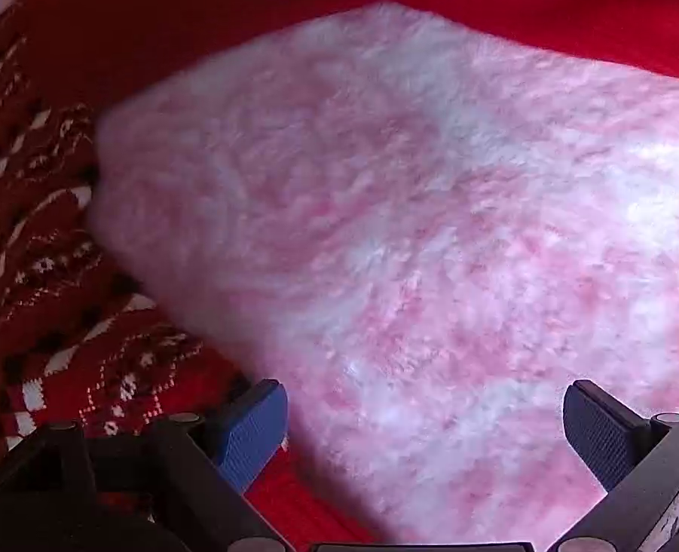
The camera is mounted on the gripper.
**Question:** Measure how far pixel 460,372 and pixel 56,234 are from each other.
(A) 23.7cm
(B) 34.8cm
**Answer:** (A)

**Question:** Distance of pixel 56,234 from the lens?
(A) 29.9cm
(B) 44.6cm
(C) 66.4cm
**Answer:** (A)

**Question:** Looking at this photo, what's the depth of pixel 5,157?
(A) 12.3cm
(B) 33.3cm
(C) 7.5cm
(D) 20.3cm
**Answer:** (B)

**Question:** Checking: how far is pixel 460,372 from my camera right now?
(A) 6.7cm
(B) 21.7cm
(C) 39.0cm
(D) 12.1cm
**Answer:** (B)

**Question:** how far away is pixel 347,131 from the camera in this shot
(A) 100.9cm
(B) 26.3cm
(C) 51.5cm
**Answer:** (B)

